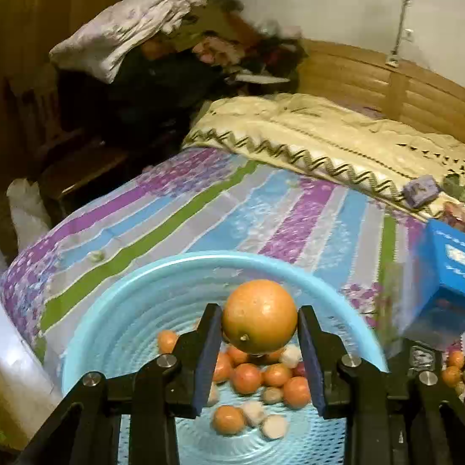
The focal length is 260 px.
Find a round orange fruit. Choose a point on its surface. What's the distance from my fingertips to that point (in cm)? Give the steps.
Where the fingertips would meet: pixel (262, 314), depth ≈ 13.1 cm
Round orange fruit: pixel (259, 316), depth ≈ 10.9 cm
Ahead = object depth − fingertip depth = 10.9 − 13.1 = -2.2 cm
Right of the fingertips ≈ -0.1 cm
Down from the fingertips ≈ -0.5 cm
Total distance = √(ahead² + right² + down²) = √((-2.2)² + (-0.1)² + (-0.5)²) = 2.3 cm
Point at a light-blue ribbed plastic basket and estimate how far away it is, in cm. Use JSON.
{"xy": [103, 328], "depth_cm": 25.6}
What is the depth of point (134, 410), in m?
0.051
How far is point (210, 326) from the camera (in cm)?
9.7
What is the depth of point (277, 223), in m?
0.605
